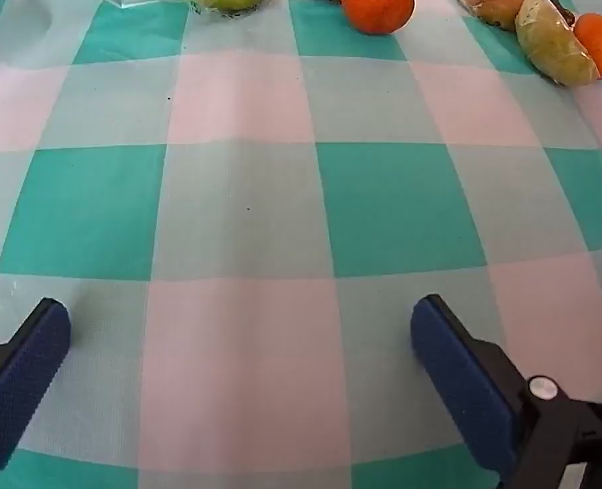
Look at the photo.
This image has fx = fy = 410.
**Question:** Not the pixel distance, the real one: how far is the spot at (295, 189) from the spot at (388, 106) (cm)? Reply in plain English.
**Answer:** The distance of the spot at (295, 189) from the spot at (388, 106) is about 6.3 centimetres.

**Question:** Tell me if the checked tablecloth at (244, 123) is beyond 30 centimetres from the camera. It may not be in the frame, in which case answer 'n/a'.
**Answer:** no

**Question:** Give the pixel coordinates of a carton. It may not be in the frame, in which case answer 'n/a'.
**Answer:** n/a

